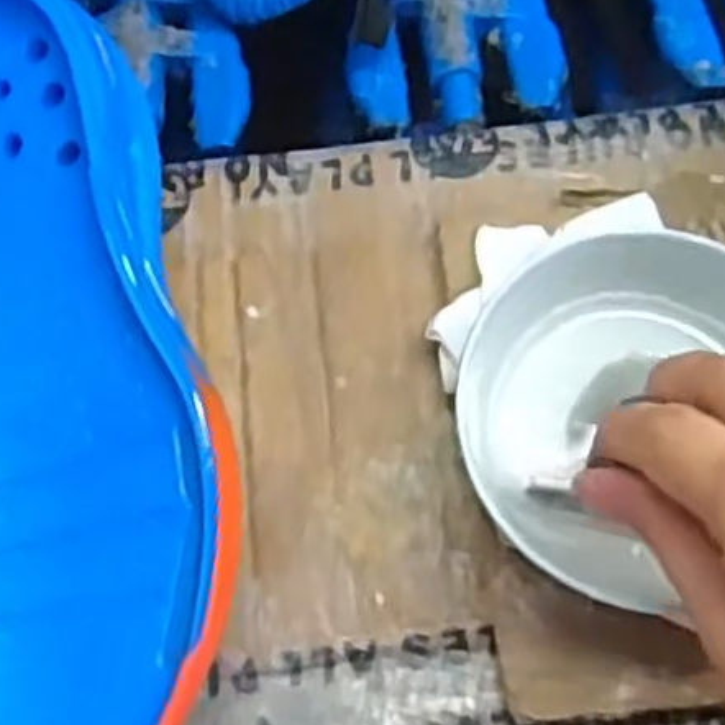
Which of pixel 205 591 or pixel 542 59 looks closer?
pixel 205 591

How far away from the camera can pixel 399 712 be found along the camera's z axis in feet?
1.238

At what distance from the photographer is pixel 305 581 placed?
0.384m

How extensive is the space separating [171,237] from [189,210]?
0.013 metres

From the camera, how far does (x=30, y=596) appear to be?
345 mm

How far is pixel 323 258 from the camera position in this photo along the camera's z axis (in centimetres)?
41.9

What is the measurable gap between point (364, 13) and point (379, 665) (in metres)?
0.254

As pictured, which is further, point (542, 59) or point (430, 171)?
point (542, 59)

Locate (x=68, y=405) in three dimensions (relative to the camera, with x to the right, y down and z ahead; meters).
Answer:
(-0.092, 0.013, 0.356)

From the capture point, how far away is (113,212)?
1.134 feet

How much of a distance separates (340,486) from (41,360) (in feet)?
0.354

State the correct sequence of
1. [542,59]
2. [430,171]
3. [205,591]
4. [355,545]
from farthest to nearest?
[542,59], [430,171], [355,545], [205,591]

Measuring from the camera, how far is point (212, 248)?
0.421 m

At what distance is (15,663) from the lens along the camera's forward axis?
13.33 inches

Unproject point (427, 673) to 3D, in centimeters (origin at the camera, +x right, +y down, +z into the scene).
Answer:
(2.0, 9.7, 38.1)

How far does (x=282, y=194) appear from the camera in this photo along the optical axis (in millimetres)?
427

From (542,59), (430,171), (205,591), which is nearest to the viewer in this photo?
(205,591)

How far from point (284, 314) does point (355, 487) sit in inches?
2.68

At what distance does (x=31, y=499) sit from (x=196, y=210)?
12.9 cm

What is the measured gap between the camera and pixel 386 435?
0.396 metres

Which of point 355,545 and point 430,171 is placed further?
point 430,171

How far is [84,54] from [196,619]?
179 mm

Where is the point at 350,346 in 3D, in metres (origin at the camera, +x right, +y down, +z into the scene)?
(-0.005, -0.006, 0.408)
